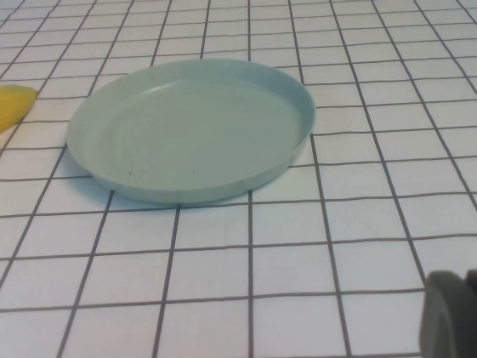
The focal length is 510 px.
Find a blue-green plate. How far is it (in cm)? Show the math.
Position in the image: (190, 127)
Opposite edges: (69, 152), (314, 111)
Size in the image = sqrt((314 - 69)^2 + (152 - 111)^2) = 248 px
Physical size ≈ 19.2 cm
Depth = focal length * physical size / size in the image = 510 * 19.2 / 248 = 39.5 cm
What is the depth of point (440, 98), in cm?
46.2
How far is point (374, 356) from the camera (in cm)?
26.9
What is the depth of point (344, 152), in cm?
40.3
